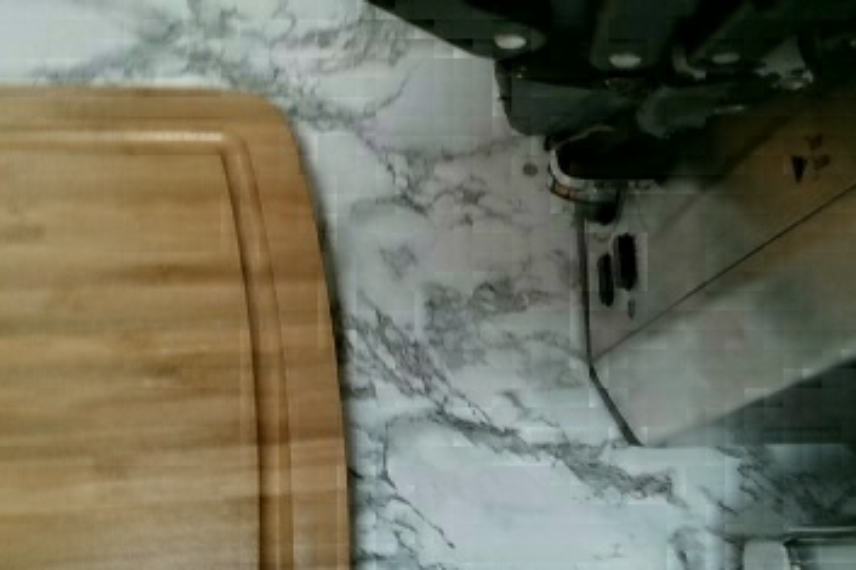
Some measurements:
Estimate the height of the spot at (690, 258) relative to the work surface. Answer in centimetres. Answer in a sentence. Measured up from the work surface, the spot at (690, 258) is at 9.5 cm.
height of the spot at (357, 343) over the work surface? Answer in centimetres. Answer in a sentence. Relative to the work surface, the height of the spot at (357, 343) is 0.0 cm.
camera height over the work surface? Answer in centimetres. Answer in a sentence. The lens's height over the work surface is 25.4 cm.
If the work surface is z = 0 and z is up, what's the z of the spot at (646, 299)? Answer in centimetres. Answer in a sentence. Relative to the work surface, the height of the spot at (646, 299) is 6.9 cm.
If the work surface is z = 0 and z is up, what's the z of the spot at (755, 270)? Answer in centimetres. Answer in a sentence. Relative to the work surface, the height of the spot at (755, 270) is 11.8 cm.
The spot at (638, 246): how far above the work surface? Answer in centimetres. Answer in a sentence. Relative to the work surface, the height of the spot at (638, 246) is 6.8 cm.
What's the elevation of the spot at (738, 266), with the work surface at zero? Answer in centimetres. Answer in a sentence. Relative to the work surface, the height of the spot at (738, 266) is 11.3 cm.
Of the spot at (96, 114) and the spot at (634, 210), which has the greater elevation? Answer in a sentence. Of the spot at (96, 114) and the spot at (634, 210), the spot at (634, 210) is higher.
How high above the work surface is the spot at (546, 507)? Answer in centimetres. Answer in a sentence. The spot at (546, 507) is 0.0 cm above the work surface.
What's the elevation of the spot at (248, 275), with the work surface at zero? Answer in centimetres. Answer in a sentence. The spot at (248, 275) is 1.7 cm above the work surface.
